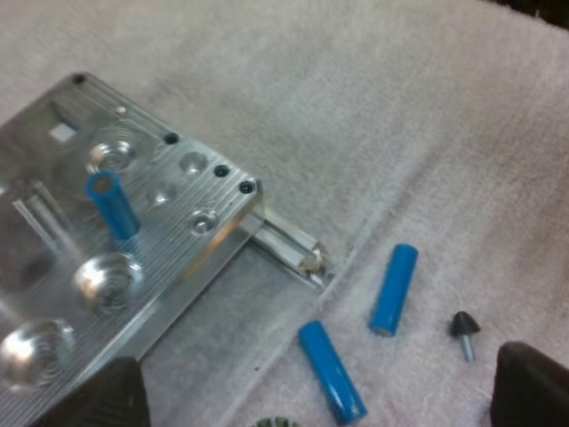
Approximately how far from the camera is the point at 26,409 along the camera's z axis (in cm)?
28.6

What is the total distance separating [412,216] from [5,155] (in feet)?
0.955

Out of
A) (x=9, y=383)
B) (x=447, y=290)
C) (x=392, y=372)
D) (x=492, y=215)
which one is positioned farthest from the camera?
(x=492, y=215)

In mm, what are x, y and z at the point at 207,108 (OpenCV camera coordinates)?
(-76, -99, 469)

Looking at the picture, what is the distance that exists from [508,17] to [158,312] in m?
0.428

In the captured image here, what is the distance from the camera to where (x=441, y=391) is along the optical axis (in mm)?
344

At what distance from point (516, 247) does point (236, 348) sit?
21.2 centimetres

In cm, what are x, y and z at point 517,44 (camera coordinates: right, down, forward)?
(20.5, -16.5, 50.3)

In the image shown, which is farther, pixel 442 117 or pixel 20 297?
pixel 442 117

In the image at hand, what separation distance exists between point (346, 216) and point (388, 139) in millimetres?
84

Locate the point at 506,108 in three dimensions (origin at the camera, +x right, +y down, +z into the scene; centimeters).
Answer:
(17.9, -9.7, 46.3)

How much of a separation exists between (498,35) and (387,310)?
1.008 feet

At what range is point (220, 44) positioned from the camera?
510 millimetres

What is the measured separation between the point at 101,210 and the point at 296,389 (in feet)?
0.532

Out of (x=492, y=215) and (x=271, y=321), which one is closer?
(x=271, y=321)

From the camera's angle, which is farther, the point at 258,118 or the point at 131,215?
the point at 258,118

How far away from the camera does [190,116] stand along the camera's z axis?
465 mm

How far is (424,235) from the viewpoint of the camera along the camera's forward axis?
402 millimetres

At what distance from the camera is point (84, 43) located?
1.682 ft

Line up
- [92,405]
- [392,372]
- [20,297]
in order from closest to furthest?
[92,405] < [20,297] < [392,372]

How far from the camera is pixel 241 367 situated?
1.157 ft

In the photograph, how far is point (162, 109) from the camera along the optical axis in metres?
0.468

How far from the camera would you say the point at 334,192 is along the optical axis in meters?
0.423
